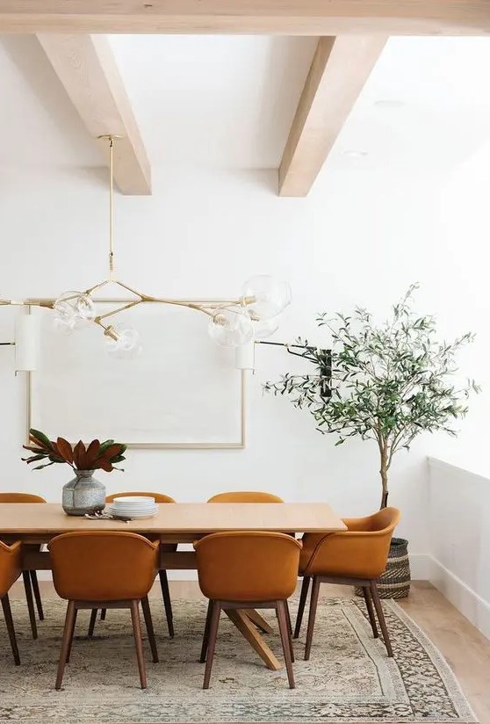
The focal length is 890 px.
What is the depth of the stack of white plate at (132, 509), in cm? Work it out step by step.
Opposite edges: (107, 508), (157, 508)
True size ≈ 25.3 cm
Size in pixels = 157 − 107 = 50 px
Distance = focal length × true size / size in pixels = 890 × 25.3 / 50 = 450.3 cm
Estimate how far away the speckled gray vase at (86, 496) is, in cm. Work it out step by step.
Opposite edges: (83, 471), (83, 516)
True size ≈ 23.2 cm
Size in pixels = 516 − 471 = 45 px
Distance = focal length × true size / size in pixels = 890 × 23.2 / 45 = 458.8 cm
